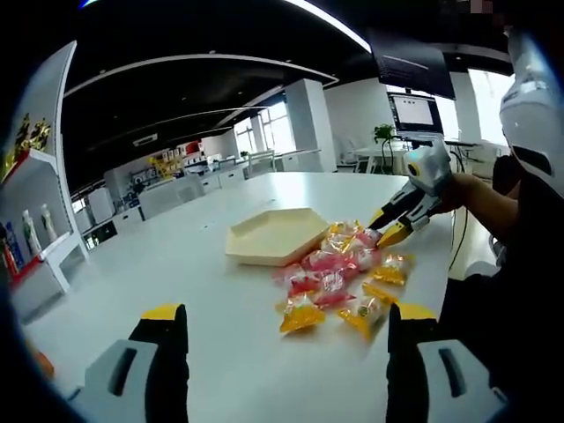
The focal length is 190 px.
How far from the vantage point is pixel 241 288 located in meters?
0.260

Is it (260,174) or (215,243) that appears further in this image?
(260,174)

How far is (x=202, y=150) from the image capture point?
5601mm

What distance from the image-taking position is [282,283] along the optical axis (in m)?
0.258

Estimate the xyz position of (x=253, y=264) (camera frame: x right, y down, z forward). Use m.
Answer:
(-0.061, 0.089, 0.317)

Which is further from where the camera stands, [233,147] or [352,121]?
[233,147]

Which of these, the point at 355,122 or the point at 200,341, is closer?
the point at 200,341

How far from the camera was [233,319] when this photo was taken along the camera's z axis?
0.204 metres

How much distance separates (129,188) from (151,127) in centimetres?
200.1

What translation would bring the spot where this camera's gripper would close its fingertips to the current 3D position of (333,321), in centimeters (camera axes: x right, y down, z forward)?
(5.3, 6.9, 5.5)

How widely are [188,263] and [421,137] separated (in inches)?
40.12

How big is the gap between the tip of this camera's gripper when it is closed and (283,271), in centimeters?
14.6

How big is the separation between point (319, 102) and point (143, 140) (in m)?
5.513

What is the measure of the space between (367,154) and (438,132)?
54.93 inches

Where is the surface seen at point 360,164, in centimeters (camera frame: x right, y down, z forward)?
(100.4, -69.2, 236.5)

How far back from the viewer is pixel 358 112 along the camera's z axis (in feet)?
12.896

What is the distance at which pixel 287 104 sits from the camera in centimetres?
404.7

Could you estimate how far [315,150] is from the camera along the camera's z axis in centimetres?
369.8

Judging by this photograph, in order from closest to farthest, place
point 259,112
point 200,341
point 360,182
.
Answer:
point 200,341, point 360,182, point 259,112

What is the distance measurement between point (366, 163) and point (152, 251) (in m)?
2.495

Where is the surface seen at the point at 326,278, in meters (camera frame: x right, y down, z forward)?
(0.049, 0.082, 0.224)

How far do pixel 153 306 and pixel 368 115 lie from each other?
4926mm

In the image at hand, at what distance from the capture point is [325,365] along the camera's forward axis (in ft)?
0.427

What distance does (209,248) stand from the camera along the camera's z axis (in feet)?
1.334

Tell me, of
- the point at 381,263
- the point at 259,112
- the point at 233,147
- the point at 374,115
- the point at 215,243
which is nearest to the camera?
the point at 381,263

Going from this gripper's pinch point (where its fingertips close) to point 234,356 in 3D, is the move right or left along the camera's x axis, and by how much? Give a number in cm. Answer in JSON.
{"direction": "left", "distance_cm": 5.5}

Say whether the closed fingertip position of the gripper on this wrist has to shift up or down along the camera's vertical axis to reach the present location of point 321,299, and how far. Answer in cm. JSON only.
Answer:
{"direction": "down", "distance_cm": 5.0}
